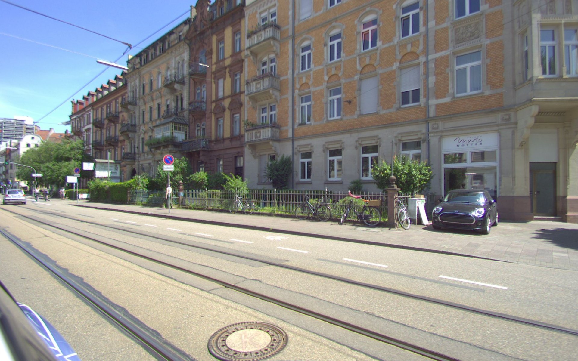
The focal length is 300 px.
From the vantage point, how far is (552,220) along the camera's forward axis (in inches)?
483

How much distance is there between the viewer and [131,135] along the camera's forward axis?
40.2 m

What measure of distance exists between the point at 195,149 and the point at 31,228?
59.4 ft

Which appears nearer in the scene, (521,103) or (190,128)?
(521,103)

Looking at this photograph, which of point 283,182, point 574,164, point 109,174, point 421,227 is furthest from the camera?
point 109,174

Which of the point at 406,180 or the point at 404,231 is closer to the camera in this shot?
the point at 404,231

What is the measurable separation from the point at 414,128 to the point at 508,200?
554 centimetres

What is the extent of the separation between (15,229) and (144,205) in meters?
13.6

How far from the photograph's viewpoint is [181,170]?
23.6m

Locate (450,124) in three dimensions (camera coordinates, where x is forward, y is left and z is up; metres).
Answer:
(15.17, -8.39, 2.70)

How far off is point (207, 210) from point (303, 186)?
684 cm

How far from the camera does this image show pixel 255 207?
1652 centimetres

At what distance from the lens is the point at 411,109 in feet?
54.3

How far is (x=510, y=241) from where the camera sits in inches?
316

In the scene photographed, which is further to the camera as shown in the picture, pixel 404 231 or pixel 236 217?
pixel 236 217

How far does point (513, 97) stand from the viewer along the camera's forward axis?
44.3 ft

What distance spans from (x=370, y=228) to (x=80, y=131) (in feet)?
211

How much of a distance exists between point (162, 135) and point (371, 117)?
2121 centimetres

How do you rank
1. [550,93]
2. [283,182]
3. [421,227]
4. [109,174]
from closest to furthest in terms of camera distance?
[421,227], [550,93], [283,182], [109,174]

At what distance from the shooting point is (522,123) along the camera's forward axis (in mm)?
13097

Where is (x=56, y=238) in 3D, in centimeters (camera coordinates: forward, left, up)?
(883, 671, -170)

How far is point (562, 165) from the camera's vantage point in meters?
13.4

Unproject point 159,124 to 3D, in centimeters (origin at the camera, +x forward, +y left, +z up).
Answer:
(3222, 1347, 578)
